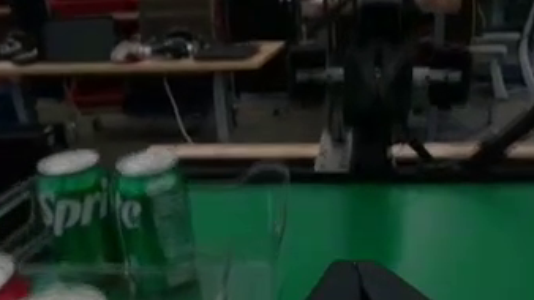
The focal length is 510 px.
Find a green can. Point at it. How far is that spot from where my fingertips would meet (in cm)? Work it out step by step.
Where the fingertips would meet: pixel (349, 286), depth: about 11.0 cm
Green can: pixel (152, 198), depth: about 45.0 cm
Forward = object depth - fingertip depth = 45.0 - 11.0 = 34.0 cm
Right of the fingertips: about -14.2 cm
Down from the fingertips: about -1.8 cm
Total distance = sqrt(forward^2 + right^2 + down^2) = sqrt(34.0^2 + (-14.2)^2 + (-1.8)^2) = 36.9 cm
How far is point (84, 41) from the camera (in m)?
2.596
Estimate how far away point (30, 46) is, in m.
2.784
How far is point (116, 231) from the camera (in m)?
0.495
